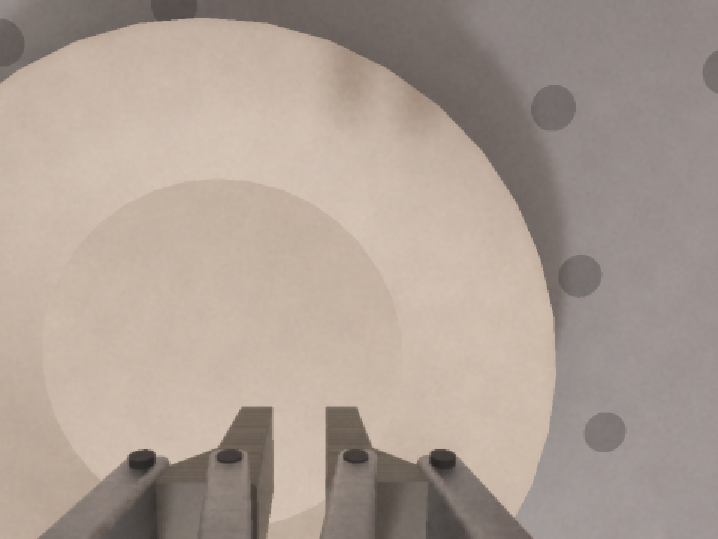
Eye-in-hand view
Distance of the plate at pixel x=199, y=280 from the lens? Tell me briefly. Estimated at 21.7 cm.
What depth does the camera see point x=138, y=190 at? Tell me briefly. About 21.1 cm.
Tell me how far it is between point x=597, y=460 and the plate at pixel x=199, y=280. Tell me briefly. The distance is about 15.9 cm.
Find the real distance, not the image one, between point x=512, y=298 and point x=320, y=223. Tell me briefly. approx 6.8 cm
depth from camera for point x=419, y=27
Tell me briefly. Its depth is about 21.3 cm.
